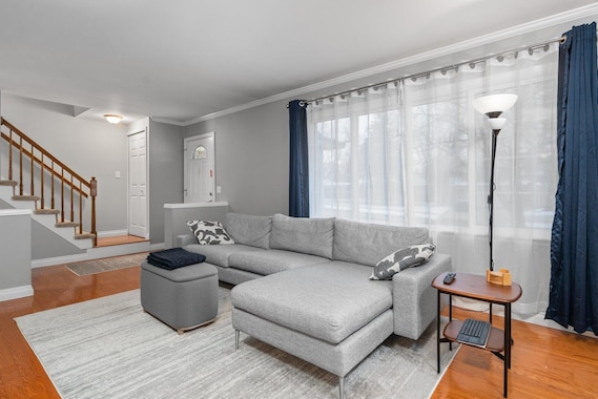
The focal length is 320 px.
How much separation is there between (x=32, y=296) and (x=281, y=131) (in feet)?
11.9

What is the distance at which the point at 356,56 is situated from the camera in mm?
3291

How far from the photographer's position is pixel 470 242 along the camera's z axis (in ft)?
9.88

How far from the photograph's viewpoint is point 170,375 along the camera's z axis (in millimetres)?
2079

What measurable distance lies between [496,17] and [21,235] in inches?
203

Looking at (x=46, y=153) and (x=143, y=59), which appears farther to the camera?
(x=46, y=153)

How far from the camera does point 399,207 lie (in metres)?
3.40

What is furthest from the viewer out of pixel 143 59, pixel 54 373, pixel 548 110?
pixel 143 59

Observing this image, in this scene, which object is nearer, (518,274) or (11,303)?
(518,274)

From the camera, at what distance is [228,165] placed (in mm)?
5573

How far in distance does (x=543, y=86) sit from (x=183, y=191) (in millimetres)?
6089

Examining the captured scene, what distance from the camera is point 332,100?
3963 mm

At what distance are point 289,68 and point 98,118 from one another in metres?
4.56

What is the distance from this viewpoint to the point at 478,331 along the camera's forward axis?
212 cm

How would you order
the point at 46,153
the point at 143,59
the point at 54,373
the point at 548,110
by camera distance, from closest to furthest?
the point at 54,373
the point at 548,110
the point at 143,59
the point at 46,153

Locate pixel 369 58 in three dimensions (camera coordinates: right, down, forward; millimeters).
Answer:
(749, -1507, 3345)

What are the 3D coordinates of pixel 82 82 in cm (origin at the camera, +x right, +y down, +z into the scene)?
(-277, -150, 400)

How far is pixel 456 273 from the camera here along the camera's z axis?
2408 millimetres

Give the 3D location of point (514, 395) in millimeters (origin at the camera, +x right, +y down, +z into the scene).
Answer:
(1266, 1150, 1889)

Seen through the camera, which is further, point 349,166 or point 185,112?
point 185,112

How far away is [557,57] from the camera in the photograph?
2567 mm

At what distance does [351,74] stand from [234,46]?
1.47 m

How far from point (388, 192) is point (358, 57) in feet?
4.85
